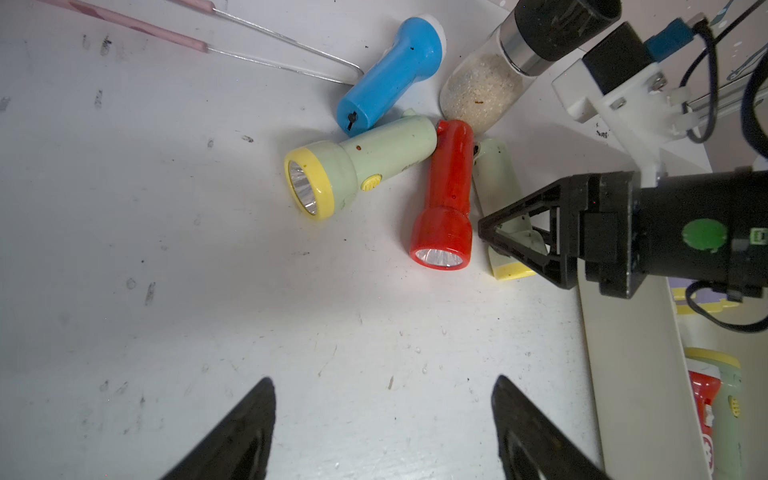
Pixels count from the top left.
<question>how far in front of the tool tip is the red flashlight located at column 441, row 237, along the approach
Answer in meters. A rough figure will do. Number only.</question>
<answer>0.11</answer>
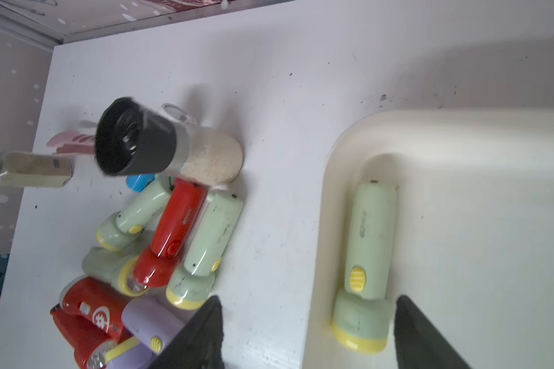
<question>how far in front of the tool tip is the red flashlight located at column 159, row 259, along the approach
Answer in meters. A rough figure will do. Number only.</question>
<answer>0.16</answer>
